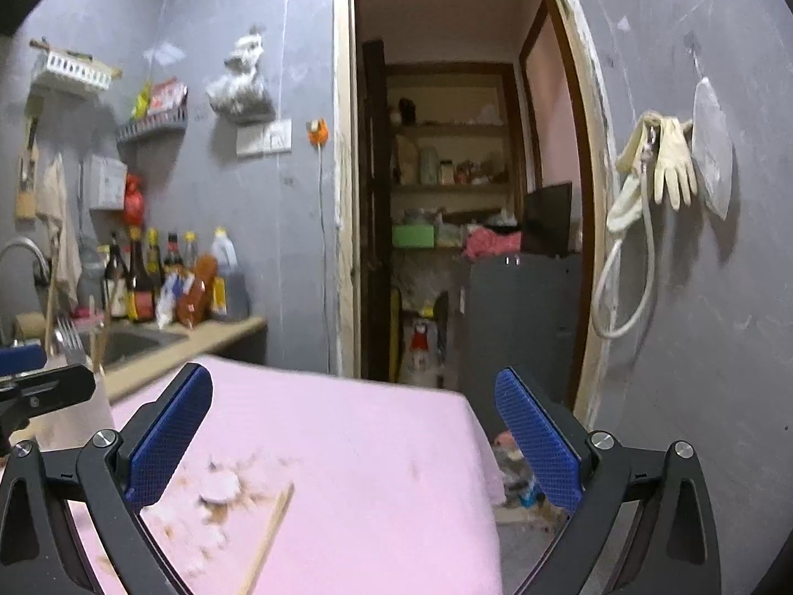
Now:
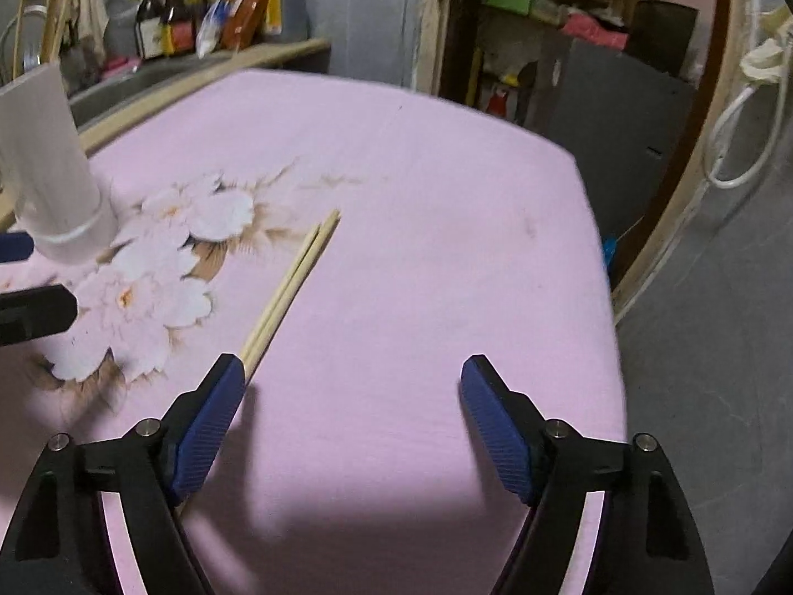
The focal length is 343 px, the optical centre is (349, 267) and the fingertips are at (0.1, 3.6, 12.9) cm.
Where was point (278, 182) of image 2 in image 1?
[252, 464]
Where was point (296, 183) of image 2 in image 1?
[263, 464]
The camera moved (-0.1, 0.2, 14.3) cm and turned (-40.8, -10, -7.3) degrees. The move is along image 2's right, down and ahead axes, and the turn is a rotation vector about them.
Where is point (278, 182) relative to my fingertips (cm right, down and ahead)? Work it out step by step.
Match in image 1: (252, 464)
Lens distortion: too large to triangulate
Estimated depth ≈ 22.8 cm
Right of the camera ≈ -4.9 cm
Down from the camera ≈ -5.8 cm
Offset = (right, down, depth) − fingertips = (-4.9, -5.8, 22.8) − (0.1, 3.6, 12.9) = (-5.0, -9.4, 9.9) cm
Is that point where the fingertips would close? no
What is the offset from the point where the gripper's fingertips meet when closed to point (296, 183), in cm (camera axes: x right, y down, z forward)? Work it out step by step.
Match in image 1: (263, 464)
Lens distortion: too large to triangulate
Estimated depth ≈ 22.8 cm
Right of the camera ≈ -3.6 cm
Down from the camera ≈ -5.8 cm
Offset = (right, down, depth) − fingertips = (-3.6, -5.8, 22.8) − (0.1, 3.6, 12.9) = (-3.7, -9.4, 9.9) cm
Is that point where the fingertips would close? no
